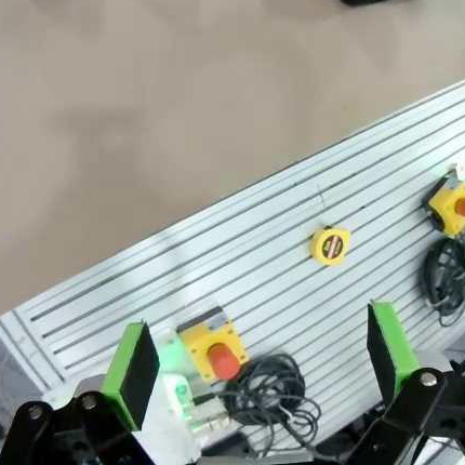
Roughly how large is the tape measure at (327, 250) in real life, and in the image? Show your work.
Actual size ≈ 5.8 cm
Opposite edges: (325, 264), (333, 228)
Size in the image = √((333 − 325)² + (264 − 228)²) = 37 px
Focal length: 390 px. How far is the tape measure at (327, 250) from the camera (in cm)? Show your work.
Distance from the camera = focal length × actual size ÷ size in the image = 390 × 5.8 ÷ 37 = 61.1 cm
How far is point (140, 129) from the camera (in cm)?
35.6
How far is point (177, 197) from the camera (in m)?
0.384
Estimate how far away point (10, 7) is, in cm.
28.2
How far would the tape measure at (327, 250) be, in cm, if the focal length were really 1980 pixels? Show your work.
Distance from the camera = focal length × actual size ÷ size in the image = 1980 × 5.8 ÷ 37 = 310.4 cm
